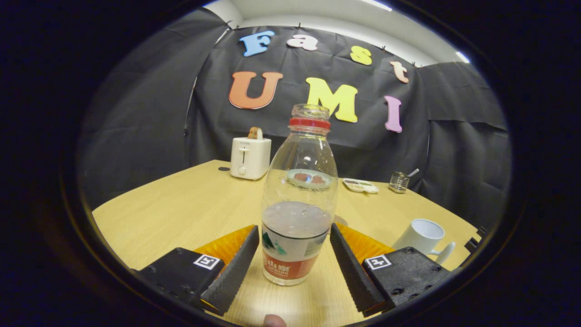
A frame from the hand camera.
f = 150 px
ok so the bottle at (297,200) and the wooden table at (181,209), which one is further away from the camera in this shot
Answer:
The wooden table
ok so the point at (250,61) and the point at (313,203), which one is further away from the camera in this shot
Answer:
The point at (250,61)
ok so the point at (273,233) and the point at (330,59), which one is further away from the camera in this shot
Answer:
The point at (330,59)
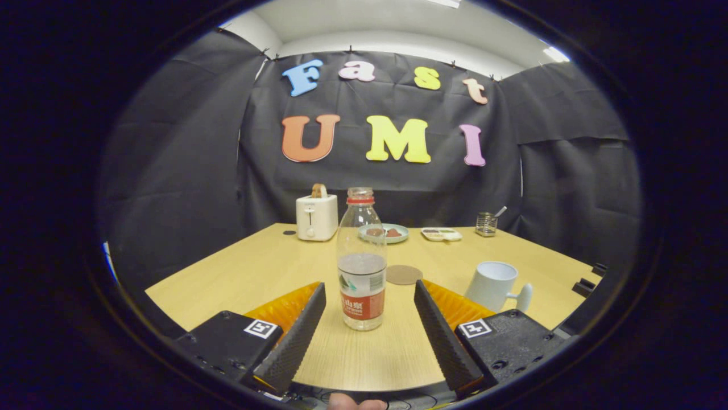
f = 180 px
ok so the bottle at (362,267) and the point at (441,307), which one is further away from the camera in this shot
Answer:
The bottle at (362,267)
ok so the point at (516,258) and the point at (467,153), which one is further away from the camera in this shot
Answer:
The point at (467,153)
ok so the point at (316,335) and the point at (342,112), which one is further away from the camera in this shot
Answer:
The point at (342,112)
